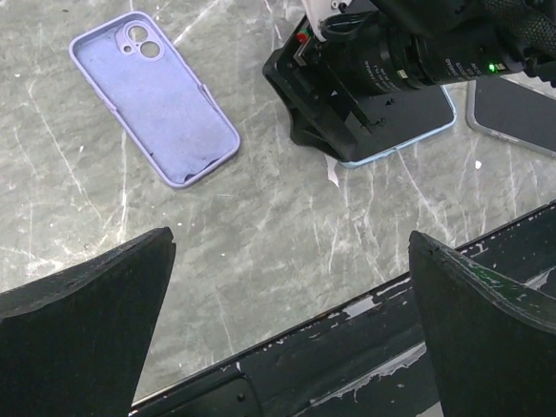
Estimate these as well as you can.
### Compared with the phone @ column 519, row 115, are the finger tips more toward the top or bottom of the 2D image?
bottom

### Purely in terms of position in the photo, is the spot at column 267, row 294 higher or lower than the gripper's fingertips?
lower

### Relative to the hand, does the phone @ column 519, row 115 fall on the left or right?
right

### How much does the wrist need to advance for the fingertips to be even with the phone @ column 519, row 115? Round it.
12 inches

